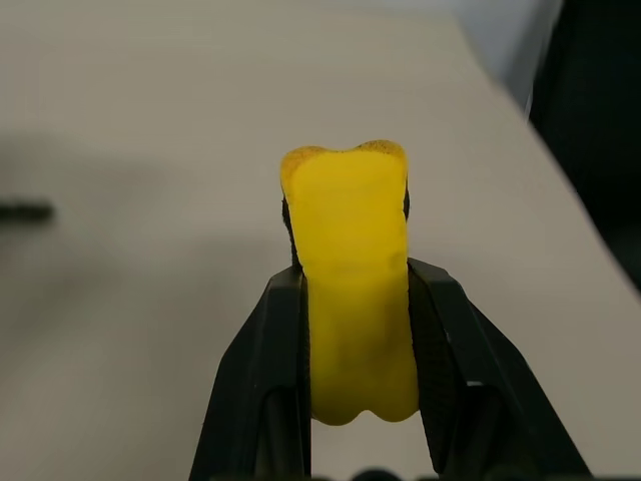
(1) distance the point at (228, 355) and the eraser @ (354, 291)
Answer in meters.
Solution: 0.031m
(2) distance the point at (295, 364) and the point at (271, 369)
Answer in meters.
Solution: 0.004m
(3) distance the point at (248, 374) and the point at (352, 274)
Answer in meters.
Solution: 0.033m
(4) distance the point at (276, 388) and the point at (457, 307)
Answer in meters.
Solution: 0.036m
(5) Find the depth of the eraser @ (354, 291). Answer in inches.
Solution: 3.4in
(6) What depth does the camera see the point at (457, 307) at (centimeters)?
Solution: 7.4cm
